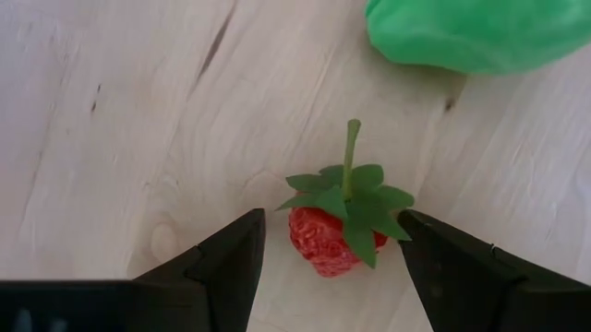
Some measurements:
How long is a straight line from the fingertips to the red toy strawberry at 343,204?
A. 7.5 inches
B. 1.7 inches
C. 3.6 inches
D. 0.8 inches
D. 0.8 inches
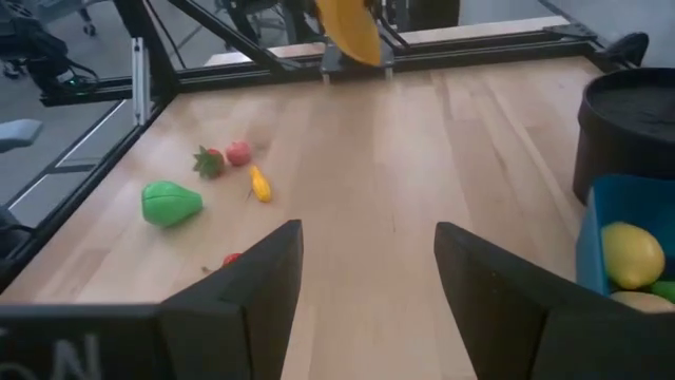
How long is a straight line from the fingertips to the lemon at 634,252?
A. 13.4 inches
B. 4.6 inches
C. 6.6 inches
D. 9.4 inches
D. 9.4 inches
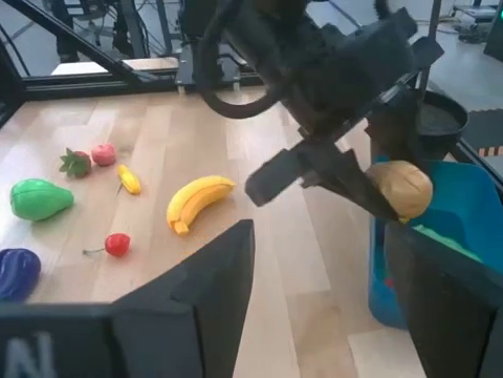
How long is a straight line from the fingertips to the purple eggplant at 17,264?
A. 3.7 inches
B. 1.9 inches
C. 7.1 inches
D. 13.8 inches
D. 13.8 inches
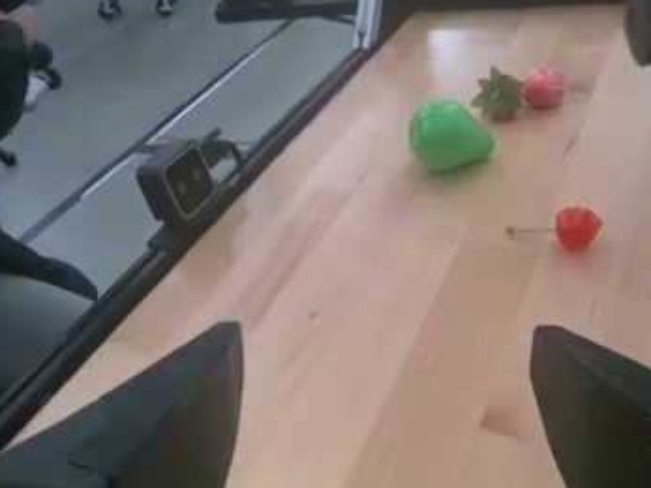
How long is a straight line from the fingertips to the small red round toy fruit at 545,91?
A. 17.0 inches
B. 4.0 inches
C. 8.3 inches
A. 17.0 inches
